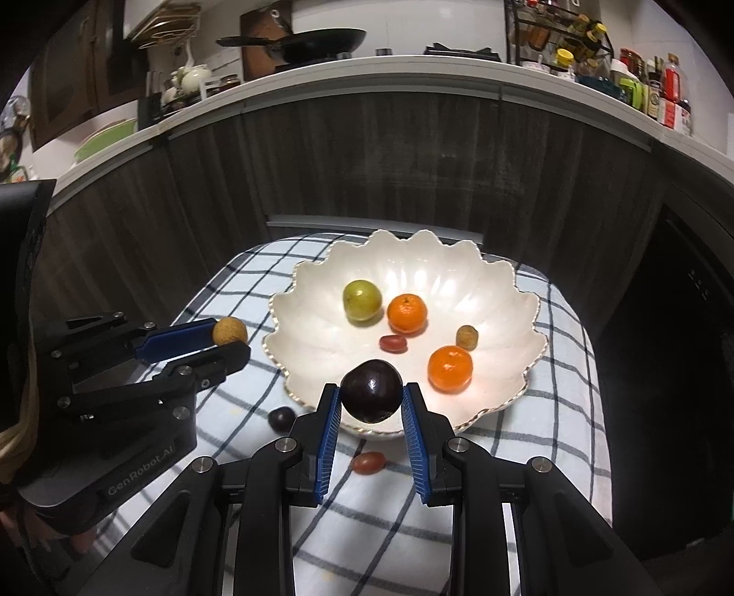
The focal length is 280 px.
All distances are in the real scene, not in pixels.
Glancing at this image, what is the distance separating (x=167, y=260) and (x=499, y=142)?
1.038 meters

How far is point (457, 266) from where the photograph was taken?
358 millimetres

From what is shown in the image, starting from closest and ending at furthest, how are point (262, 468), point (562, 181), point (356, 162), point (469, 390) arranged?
point (262, 468)
point (469, 390)
point (562, 181)
point (356, 162)

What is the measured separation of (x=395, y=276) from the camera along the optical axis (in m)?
0.384

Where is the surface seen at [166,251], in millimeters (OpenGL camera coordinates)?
(-715, 223, -778)

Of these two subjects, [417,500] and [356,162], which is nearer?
[417,500]

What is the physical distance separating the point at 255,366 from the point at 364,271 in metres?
0.188

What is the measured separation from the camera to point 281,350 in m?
0.267

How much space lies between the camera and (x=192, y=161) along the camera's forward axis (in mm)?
650

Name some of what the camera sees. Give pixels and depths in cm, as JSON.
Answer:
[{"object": "red grape", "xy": [368, 462], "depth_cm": 21.7}, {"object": "white scalloped bowl", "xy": [458, 275], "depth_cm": 35.7}, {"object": "dark grape", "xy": [281, 418], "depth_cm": 24.4}, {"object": "dark plum", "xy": [371, 397], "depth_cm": 11.1}]

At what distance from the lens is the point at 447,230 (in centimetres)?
61.6

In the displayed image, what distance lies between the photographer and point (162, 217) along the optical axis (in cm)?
72.2

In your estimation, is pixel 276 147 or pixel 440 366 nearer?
pixel 440 366

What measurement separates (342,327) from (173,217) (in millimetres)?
860

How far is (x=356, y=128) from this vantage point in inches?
19.89

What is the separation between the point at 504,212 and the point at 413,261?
317mm

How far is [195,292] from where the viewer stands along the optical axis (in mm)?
965

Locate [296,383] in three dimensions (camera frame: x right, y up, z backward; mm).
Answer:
(-66, -59, -236)
